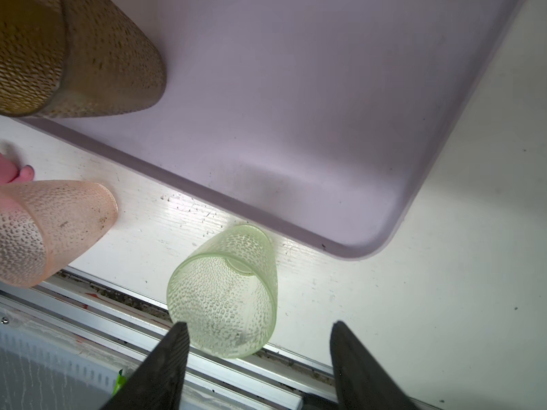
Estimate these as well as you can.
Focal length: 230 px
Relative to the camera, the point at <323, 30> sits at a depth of 161 mm.
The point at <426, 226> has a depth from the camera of 193 mm.
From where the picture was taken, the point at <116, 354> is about 278 mm away.
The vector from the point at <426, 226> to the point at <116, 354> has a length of 365 mm.
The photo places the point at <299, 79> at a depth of 171 mm.
